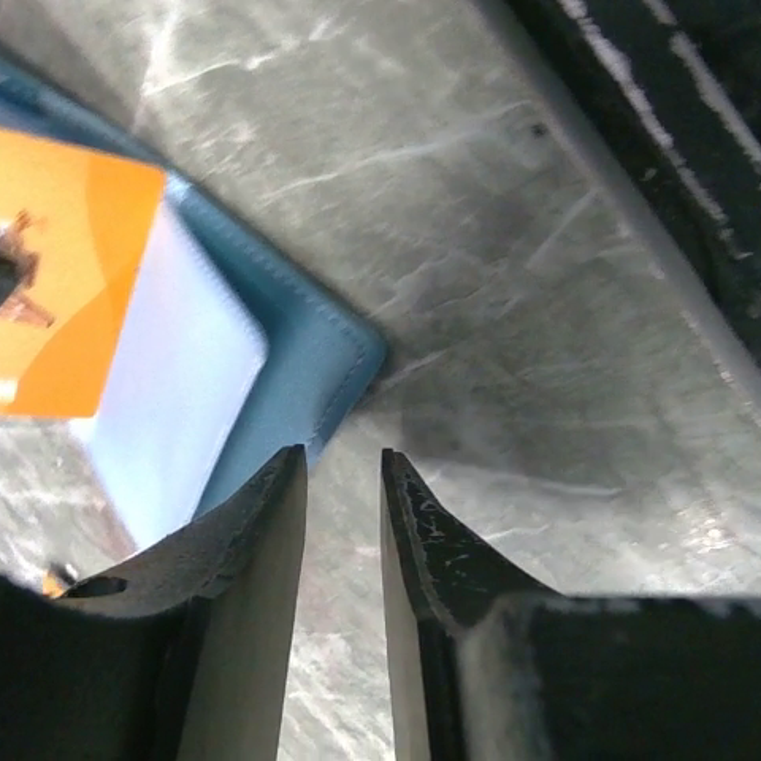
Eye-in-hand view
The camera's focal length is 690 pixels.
**How far into the scene is the orange-gold card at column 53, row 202, counting from the camera, in millimetres?**
149

**How far should the hand move laterally to line up with the orange-gold card, in millimetres? Positive means right.**
-64

